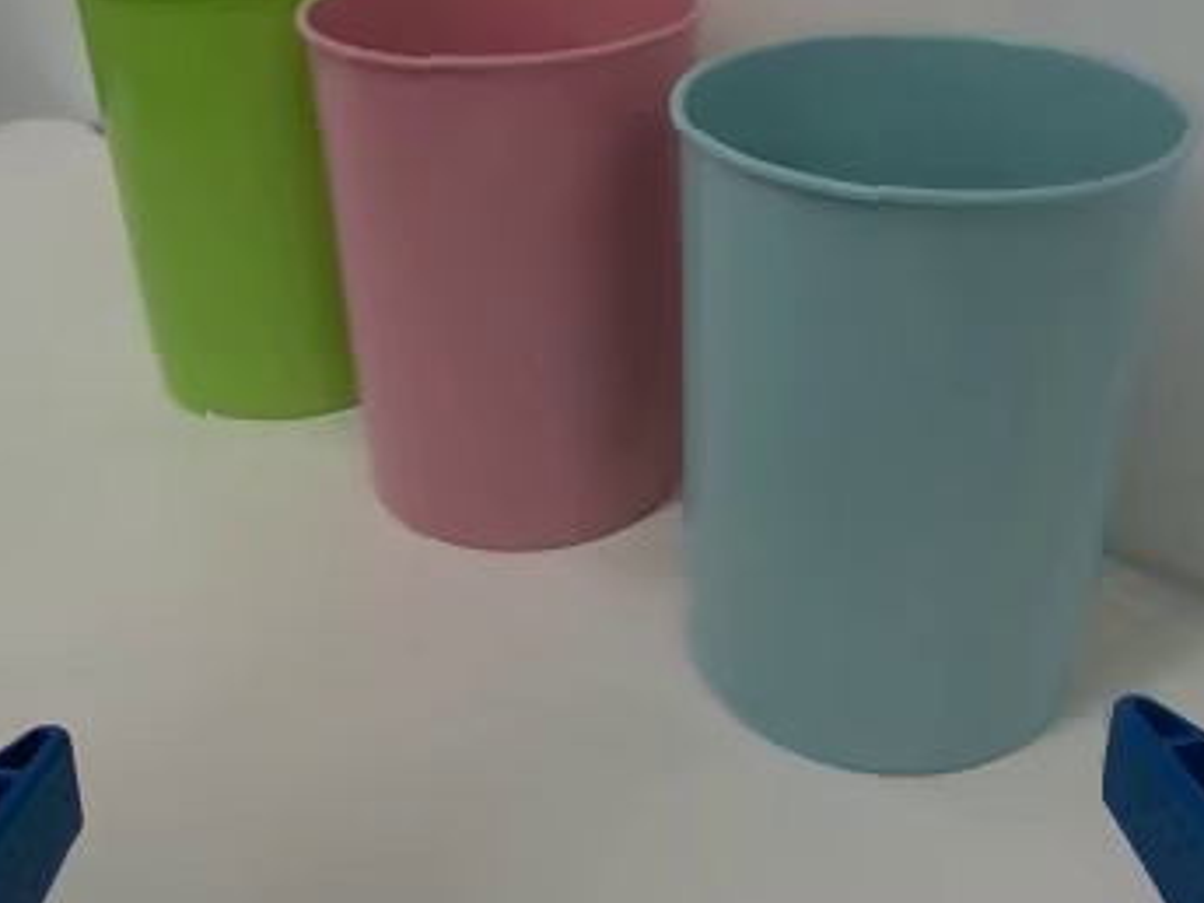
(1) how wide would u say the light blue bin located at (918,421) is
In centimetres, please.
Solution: 14.4 centimetres
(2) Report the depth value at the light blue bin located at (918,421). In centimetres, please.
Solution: 41.2 centimetres
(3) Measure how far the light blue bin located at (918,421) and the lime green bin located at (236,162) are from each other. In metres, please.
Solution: 0.355 metres
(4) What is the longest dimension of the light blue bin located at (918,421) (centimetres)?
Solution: 26.7 centimetres
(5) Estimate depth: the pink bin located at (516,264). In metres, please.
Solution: 0.536 metres
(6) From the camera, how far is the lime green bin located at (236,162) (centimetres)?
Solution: 63.0 centimetres
